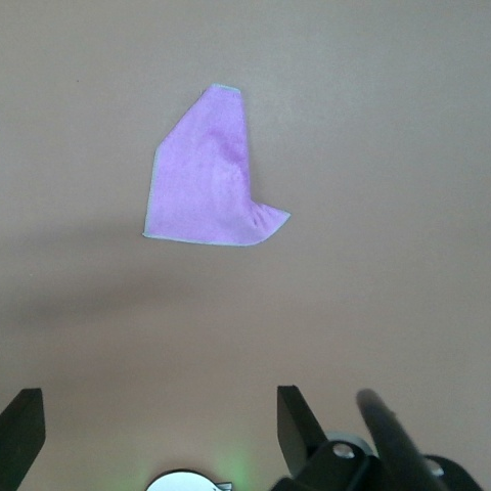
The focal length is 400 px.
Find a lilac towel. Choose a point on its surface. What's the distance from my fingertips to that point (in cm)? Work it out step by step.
Where the fingertips would meet: pixel (161, 391), depth ≈ 16.4 cm
Lilac towel: pixel (210, 174), depth ≈ 59.2 cm
Ahead = object depth - fingertip depth = 59.2 - 16.4 = 42.8 cm
Right of the fingertips ≈ 4.5 cm
Down from the fingertips ≈ -16.8 cm
Total distance = √(ahead² + right² + down²) = √(42.8² + 4.5² + (-16.8)²) = 46.2 cm
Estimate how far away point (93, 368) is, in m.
0.668
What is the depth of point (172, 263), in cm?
62.9
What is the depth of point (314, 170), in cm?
59.9
